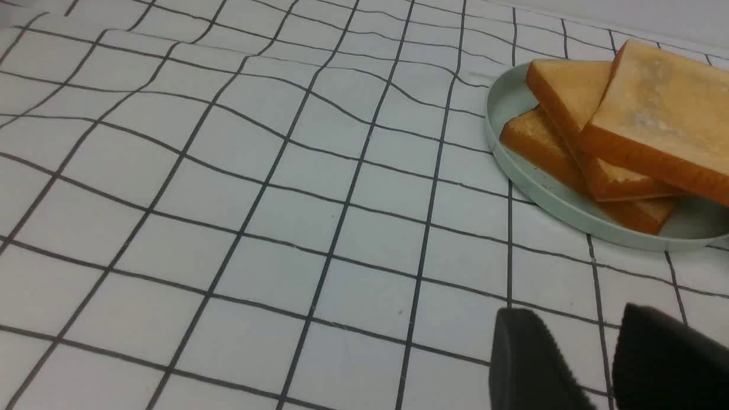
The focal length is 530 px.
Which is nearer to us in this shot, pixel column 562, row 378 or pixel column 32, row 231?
Pixel column 562, row 378
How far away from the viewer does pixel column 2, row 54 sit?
0.343 m
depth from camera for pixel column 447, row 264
0.277 m
